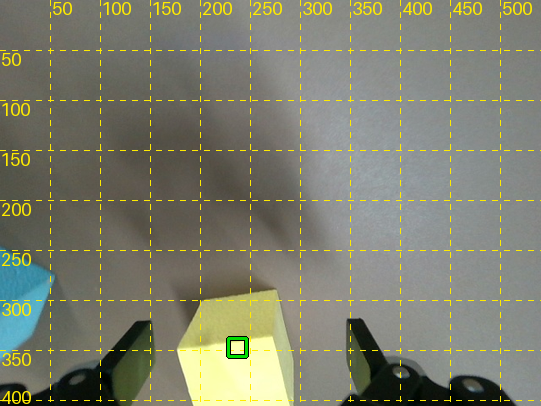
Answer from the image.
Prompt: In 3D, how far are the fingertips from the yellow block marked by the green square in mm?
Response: 32

